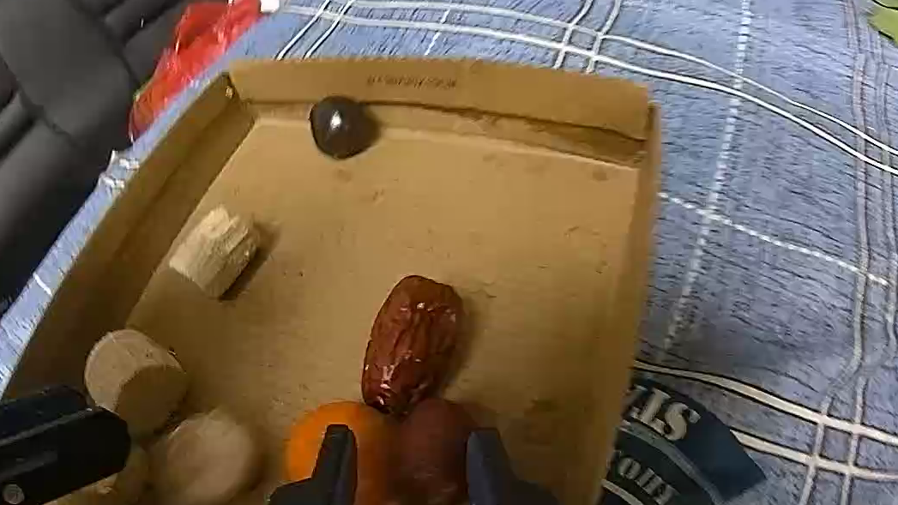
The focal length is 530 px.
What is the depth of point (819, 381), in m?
0.14
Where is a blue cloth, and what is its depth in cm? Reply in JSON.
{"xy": [800, 158], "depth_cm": 17.4}
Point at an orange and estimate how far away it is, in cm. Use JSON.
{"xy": [373, 448], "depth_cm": 14.0}
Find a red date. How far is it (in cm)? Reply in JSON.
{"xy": [413, 341], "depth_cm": 15.4}
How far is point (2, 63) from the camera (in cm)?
67.4
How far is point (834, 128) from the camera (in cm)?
17.4
